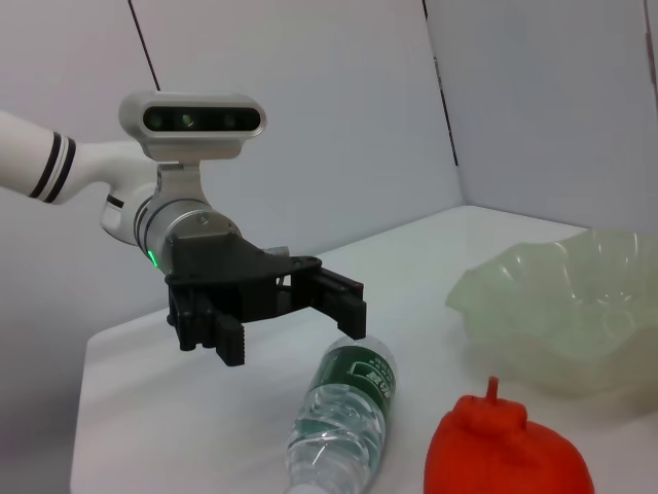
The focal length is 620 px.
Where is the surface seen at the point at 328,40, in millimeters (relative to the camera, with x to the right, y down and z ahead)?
(-11, -299, 901)

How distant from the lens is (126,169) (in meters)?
0.56

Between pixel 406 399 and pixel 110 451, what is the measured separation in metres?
0.26

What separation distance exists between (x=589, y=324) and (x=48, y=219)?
680 millimetres

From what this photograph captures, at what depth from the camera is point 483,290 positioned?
21.09 inches

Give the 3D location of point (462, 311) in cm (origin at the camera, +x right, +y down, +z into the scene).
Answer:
(10.0, 5.0, 49.3)

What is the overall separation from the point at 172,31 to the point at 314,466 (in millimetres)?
659

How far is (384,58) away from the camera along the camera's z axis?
3.063 ft

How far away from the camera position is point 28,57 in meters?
0.79

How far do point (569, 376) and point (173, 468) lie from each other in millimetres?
303

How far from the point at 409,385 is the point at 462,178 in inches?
22.26

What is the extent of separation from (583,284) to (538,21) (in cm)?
33.8

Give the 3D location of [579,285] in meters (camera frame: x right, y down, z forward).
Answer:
(0.218, 0.033, 0.562)

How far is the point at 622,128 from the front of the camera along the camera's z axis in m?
0.66

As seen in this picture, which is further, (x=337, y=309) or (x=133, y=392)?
(x=133, y=392)

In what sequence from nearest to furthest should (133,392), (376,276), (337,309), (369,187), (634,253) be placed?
(337,309)
(634,253)
(133,392)
(376,276)
(369,187)

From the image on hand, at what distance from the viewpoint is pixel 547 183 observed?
0.81 m

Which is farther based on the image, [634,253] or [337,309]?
[634,253]

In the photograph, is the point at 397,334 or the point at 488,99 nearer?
the point at 397,334

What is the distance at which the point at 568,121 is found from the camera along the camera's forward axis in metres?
0.73

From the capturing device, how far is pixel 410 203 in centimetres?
100.1

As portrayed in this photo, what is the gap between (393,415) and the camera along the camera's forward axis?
0.48 metres

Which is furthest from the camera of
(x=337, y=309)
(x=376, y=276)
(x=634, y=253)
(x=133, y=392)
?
(x=376, y=276)
